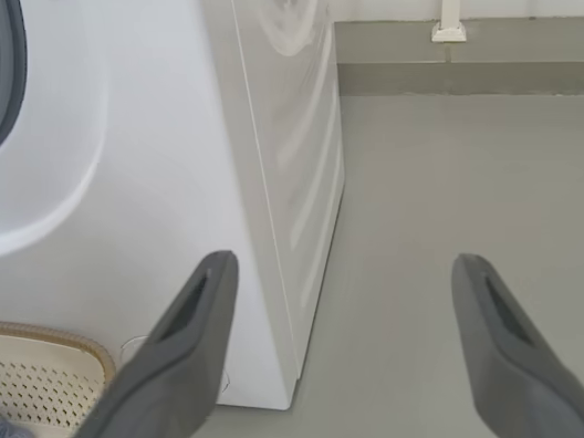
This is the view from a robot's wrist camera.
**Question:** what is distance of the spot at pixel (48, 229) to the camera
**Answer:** About 402 millimetres

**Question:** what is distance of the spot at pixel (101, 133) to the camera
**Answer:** About 341 millimetres

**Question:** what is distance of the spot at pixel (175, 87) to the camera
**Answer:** About 306 millimetres

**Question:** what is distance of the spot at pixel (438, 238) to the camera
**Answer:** About 663 millimetres

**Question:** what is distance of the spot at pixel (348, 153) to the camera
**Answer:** About 827 millimetres

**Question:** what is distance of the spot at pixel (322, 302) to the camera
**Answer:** About 612 millimetres

